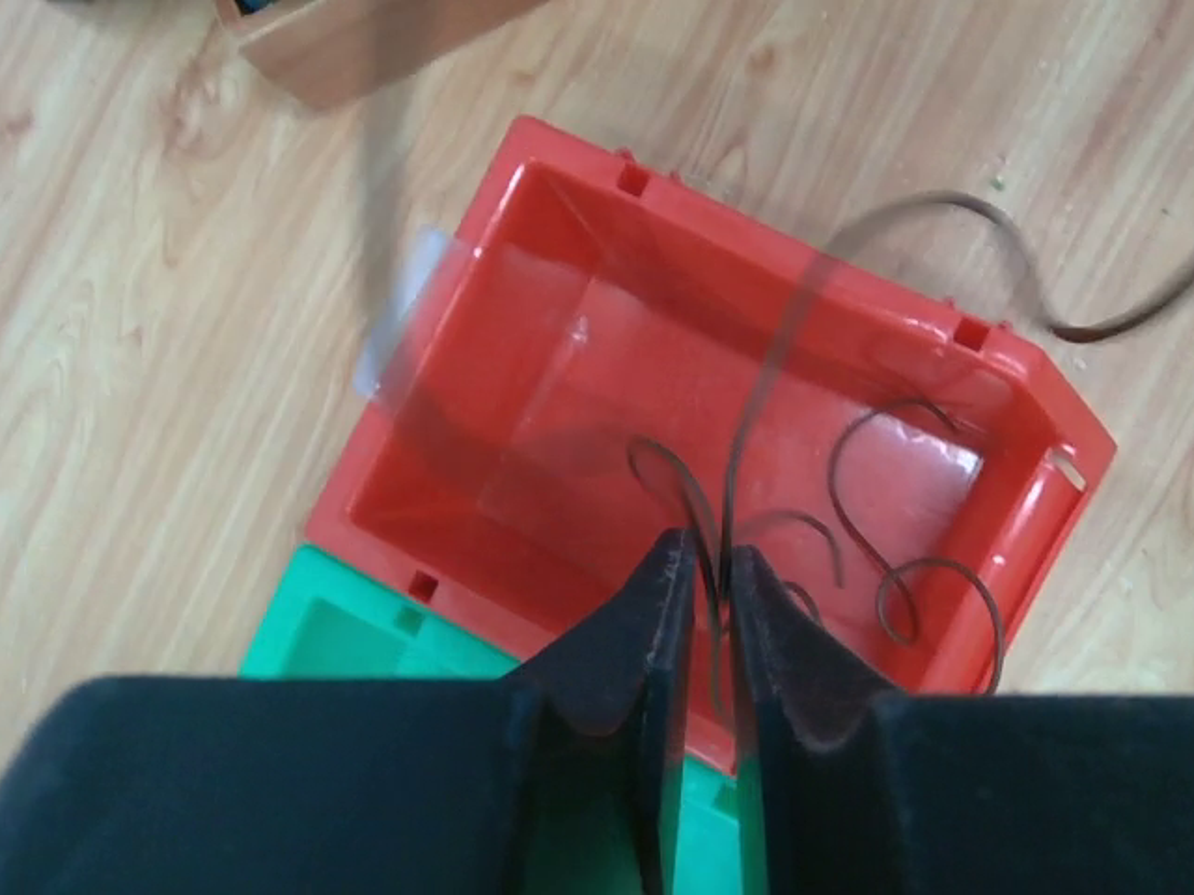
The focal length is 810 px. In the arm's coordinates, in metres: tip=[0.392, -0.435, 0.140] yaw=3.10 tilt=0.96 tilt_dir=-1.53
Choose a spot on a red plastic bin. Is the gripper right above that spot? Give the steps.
Red plastic bin: at (592, 325)
Spot straight below the gripper: (758, 542)
Error right in the picture ~ -0.056 m
Error up in the picture ~ 0.072 m
Picture right, in the arm's axes = (cos(yaw), sin(yaw)) = (cos(3.10), sin(3.10)) = (-0.999, 0.042)
Picture up, in the arm's axes = (-sin(yaw), cos(yaw)) = (-0.042, -0.999)
Move = error right * picture right + error up * picture up = -0.056 * (-0.999, 0.042) + 0.072 * (-0.042, -0.999) = (0.053, -0.074) m
New position = tip + move = (0.392, -0.435) + (0.053, -0.074) = (0.445, -0.509) m
Length of the move = sqrt(0.053**2 + (-0.074)**2) = 0.091 m
Lined up (within 0.02 m)? 0.091 >= 0.02, so no
